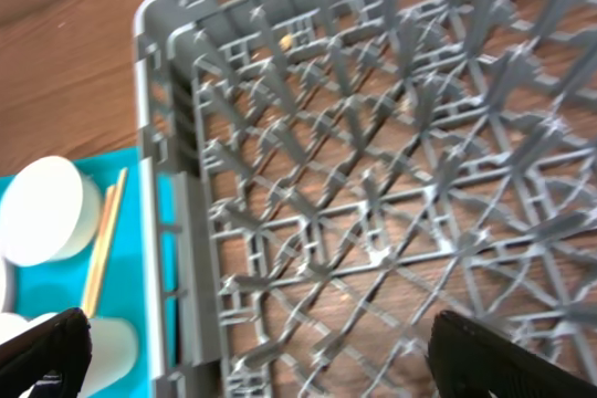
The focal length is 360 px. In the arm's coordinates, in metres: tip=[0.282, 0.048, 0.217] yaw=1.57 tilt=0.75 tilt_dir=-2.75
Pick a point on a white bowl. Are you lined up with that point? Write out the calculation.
White bowl: pixel (52, 202)
Spot straight below the gripper: (348, 302)
Offset right in the image ≈ -0.313 m
Offset up in the image ≈ 0.100 m
Image right, in the arm's axes = (cos(yaw), sin(yaw)) = (cos(1.57), sin(1.57)) = (0.001, 1.000)
Image up, in the arm's axes = (-sin(yaw), cos(yaw)) = (-1.000, 0.001)
Move = offset right · image right + offset up · image up = -0.313 · (0.001, 1.000) + 0.100 · (-1.000, 0.001) = (-0.100, -0.313) m
New position = tip + move = (0.282, 0.048) + (-0.100, -0.313) = (0.182, -0.265) m
Distance to move = √((-0.100)² + (-0.313)²) = 0.329 m
Lined up (within 0.02 m)? 0.329 ≥ 0.02, so no
